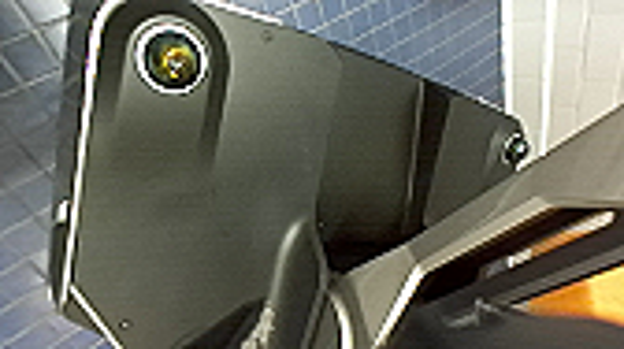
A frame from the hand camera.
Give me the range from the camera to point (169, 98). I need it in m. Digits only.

0.271

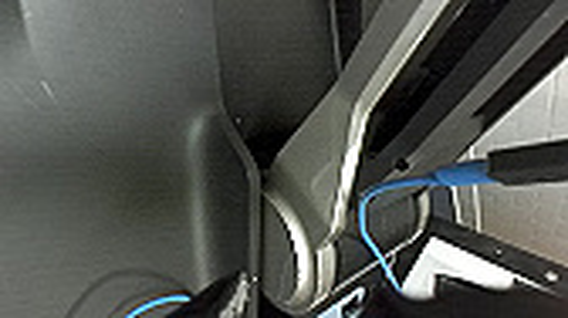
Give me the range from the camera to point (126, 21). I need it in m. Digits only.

0.200

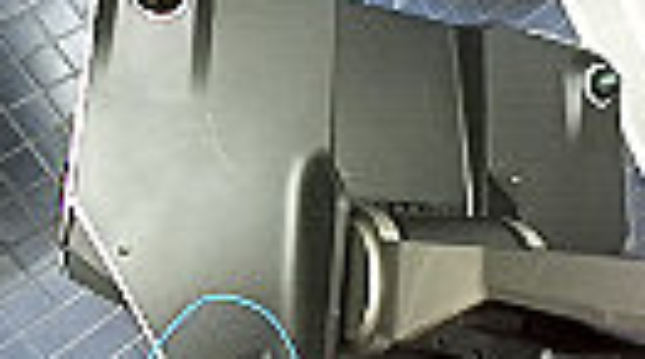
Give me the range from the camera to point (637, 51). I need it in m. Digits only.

0.937

